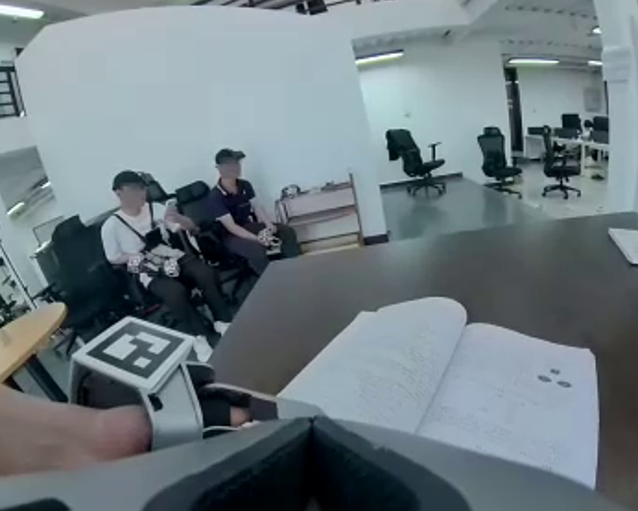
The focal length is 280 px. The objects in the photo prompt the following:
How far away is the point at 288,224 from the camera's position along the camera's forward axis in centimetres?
263.6

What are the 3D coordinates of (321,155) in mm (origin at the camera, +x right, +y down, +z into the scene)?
(27, -908, 2501)

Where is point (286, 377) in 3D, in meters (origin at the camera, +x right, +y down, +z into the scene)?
(-0.048, 0.181, 0.389)

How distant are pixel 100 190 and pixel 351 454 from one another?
359.7 cm

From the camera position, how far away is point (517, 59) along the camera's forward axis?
420.8 cm

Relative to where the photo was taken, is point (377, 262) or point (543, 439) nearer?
point (543, 439)

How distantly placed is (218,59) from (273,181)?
1272 mm

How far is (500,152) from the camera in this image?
416.7 centimetres

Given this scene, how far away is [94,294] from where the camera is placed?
2.071 m

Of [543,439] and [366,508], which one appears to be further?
[543,439]

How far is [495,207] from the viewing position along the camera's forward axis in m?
3.287

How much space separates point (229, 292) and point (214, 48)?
2251 millimetres

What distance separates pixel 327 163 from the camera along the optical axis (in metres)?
2.517

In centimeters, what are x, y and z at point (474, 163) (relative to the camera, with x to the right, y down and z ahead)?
(282.9, -172.4, 469.0)

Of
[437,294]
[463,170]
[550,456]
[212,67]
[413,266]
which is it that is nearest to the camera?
[550,456]

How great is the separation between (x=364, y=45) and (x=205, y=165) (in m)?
3.438

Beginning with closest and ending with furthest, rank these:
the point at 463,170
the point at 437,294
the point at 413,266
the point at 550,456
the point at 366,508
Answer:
the point at 366,508 → the point at 550,456 → the point at 437,294 → the point at 413,266 → the point at 463,170

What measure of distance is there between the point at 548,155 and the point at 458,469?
586.9cm

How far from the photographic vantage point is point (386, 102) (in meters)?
4.561

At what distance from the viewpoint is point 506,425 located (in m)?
0.228

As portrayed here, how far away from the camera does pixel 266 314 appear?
574mm

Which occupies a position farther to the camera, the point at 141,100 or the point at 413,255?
the point at 141,100

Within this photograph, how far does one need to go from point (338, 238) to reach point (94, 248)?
7.345 feet
